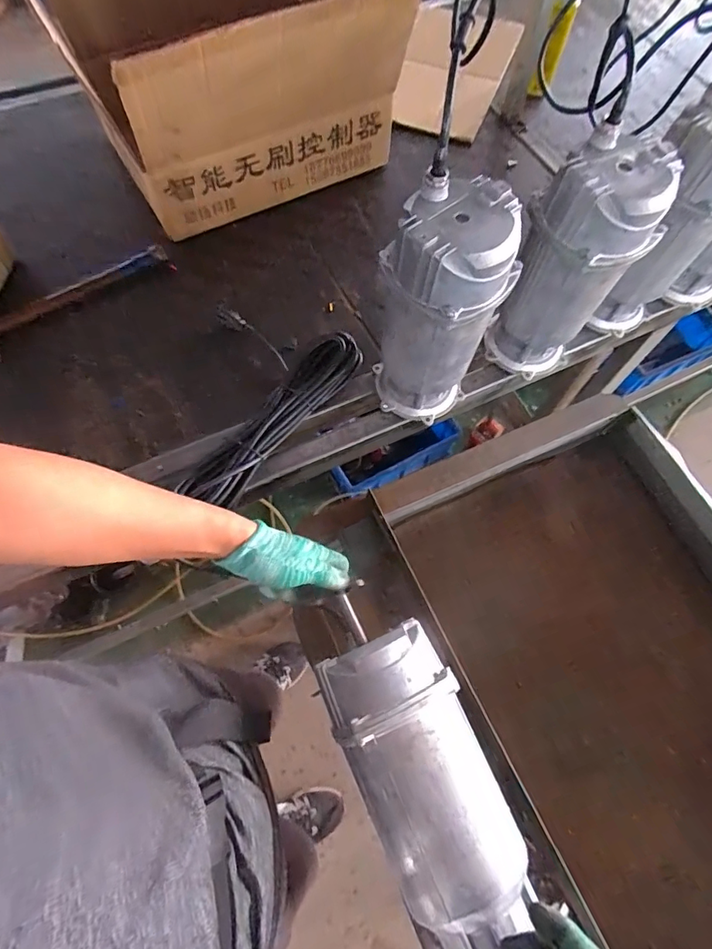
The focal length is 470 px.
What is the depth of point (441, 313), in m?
0.514
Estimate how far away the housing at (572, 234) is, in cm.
60.6
